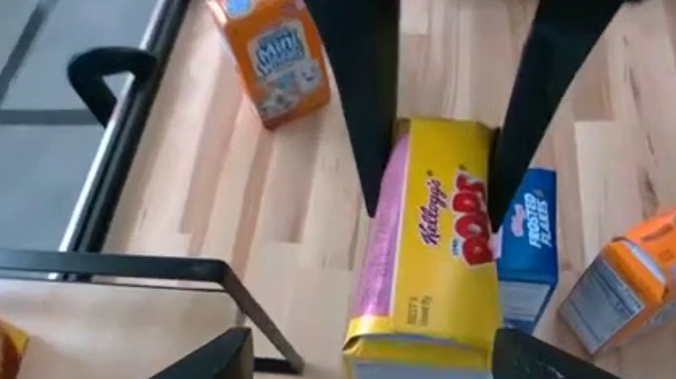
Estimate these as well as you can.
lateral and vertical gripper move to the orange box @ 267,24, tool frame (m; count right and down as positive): (-0.06, -0.09)
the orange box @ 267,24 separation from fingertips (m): 0.37
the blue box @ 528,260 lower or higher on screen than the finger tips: higher
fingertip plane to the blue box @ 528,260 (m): 0.16
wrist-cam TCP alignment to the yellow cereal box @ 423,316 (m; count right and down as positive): (0.01, 0.00)
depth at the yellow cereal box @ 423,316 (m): 0.12
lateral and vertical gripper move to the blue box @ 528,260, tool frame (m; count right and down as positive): (0.09, 0.04)
